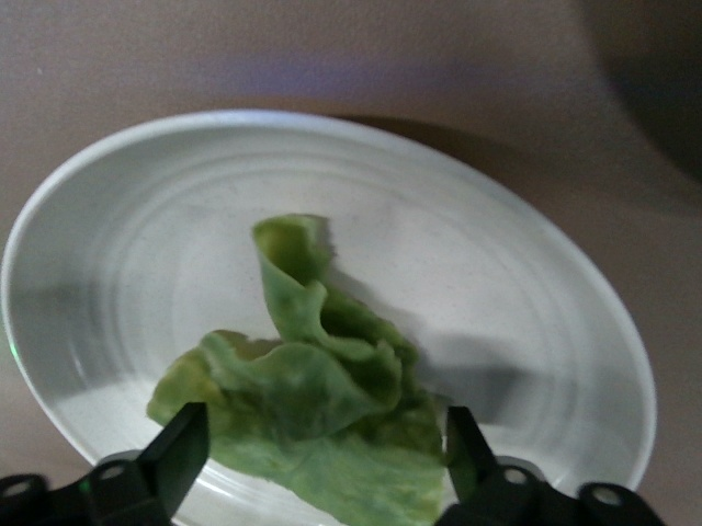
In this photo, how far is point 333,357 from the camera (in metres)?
0.121

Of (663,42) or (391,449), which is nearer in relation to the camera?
(663,42)

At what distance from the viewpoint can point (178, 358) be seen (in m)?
0.149

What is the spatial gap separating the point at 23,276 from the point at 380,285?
103mm

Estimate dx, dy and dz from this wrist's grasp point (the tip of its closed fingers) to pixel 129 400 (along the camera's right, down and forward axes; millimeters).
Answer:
(-80, -9, 5)

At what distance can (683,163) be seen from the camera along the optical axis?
9.3 centimetres

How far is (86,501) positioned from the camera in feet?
0.318

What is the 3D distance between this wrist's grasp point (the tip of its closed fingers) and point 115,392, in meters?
0.084

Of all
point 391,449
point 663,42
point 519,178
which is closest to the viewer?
point 663,42

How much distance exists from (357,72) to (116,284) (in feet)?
0.342

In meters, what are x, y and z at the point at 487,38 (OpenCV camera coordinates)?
(0.027, -0.047, 0.086)

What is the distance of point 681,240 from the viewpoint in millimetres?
104

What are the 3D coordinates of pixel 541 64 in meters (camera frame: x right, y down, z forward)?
(0.039, -0.042, 0.087)

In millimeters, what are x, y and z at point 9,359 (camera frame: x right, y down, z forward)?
(-164, 44, 201)

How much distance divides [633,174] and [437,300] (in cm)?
5.7

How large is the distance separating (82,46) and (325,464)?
135 millimetres

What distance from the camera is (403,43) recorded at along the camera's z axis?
0.295 ft

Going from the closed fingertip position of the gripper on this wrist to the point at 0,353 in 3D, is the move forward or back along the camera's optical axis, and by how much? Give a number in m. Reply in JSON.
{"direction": "forward", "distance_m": 0.033}

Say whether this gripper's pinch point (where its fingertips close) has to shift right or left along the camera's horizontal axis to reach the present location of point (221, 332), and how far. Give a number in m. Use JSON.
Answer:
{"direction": "left", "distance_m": 0.036}

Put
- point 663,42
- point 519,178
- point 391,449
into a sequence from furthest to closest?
point 391,449
point 519,178
point 663,42

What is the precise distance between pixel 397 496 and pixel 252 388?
0.058 m

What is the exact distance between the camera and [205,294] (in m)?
0.140

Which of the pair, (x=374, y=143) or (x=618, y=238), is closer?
(x=374, y=143)

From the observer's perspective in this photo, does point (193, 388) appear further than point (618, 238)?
Yes

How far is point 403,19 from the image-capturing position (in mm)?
87

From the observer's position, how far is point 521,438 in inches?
5.61

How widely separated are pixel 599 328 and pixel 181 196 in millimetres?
115
